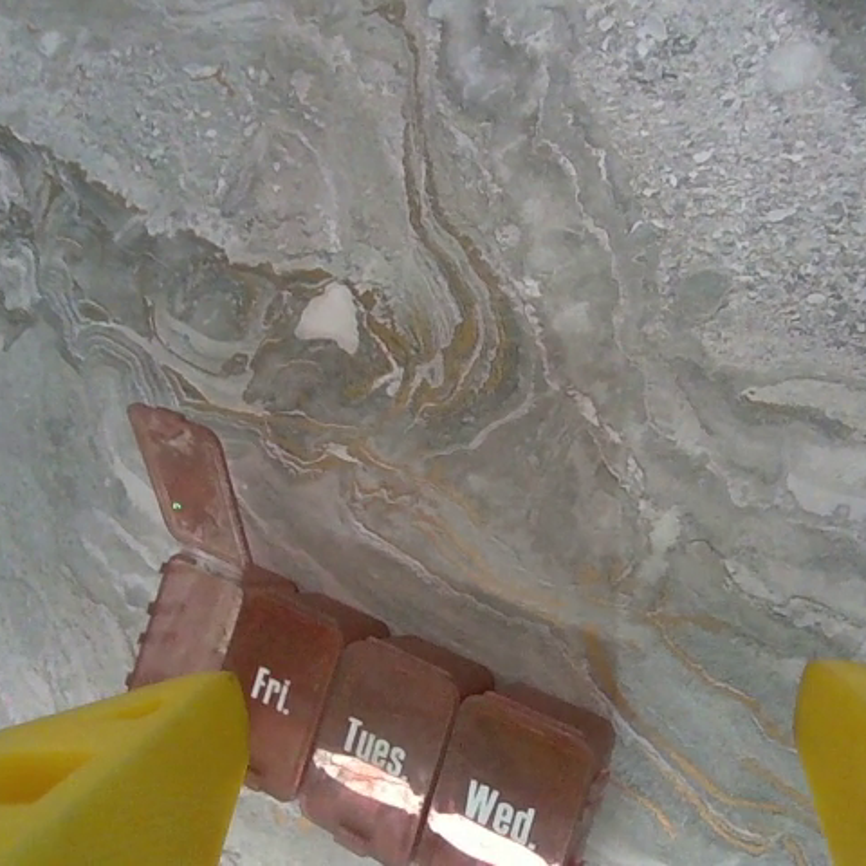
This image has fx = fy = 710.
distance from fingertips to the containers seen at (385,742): 60 mm
